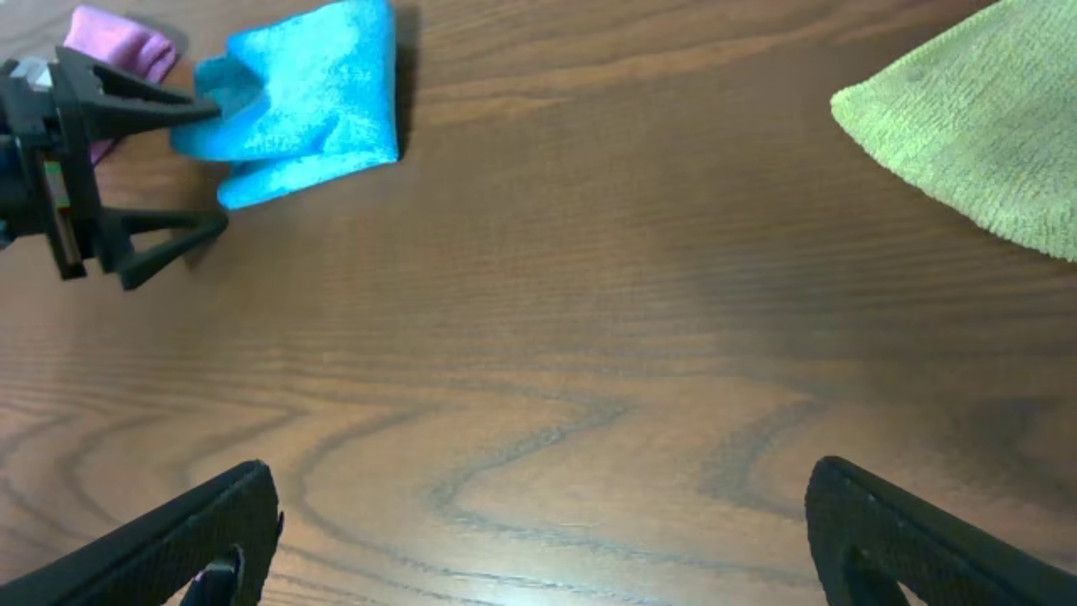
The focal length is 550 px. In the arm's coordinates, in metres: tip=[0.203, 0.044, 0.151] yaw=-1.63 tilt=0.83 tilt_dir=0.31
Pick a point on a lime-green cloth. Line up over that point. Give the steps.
Lime-green cloth: at (960, 118)
Going straight down, the gripper lands at: (671, 495)
Gap right in the picture ≈ 0.131 m
Gap up in the picture ≈ 0.147 m
Picture right, in the arm's axes = (cos(yaw), sin(yaw)) = (cos(-1.63), sin(-1.63)) = (-0.059, -0.998)
Picture up, in the arm's axes = (-sin(yaw), cos(yaw)) = (0.998, -0.059)
Move = gap right * picture right + gap up * picture up = 0.131 * (-0.059, -0.998) + 0.147 * (0.998, -0.059) = (0.139, -0.139) m
New position = tip + move = (0.203, 0.044) + (0.139, -0.139) = (0.342, -0.095) m
Distance to move = sqrt(0.139^2 + (-0.139)^2) = 0.197 m
Lined up to begin with (within 0.02 m)? 0.197 >= 0.02, so no
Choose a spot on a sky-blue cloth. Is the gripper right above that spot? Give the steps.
Sky-blue cloth: at (297, 83)
Going straight down, the gripper lands at: (671, 495)
Gap right in the picture ≈ -0.212 m
Gap up in the picture ≈ 0.248 m
Picture right, in the arm's axes = (cos(yaw), sin(yaw)) = (cos(-1.63), sin(-1.63)) = (-0.059, -0.998)
Picture up, in the arm's axes = (-sin(yaw), cos(yaw)) = (0.998, -0.059)
Move = gap right * picture right + gap up * picture up = -0.212 * (-0.059, -0.998) + 0.248 * (0.998, -0.059) = (0.260, 0.197) m
New position = tip + move = (0.203, 0.044) + (0.260, 0.197) = (0.463, 0.241) m
Distance to move = sqrt(0.260^2 + 0.197^2) = 0.326 m
Lined up (within 0.02 m)? 0.326 >= 0.02, so no
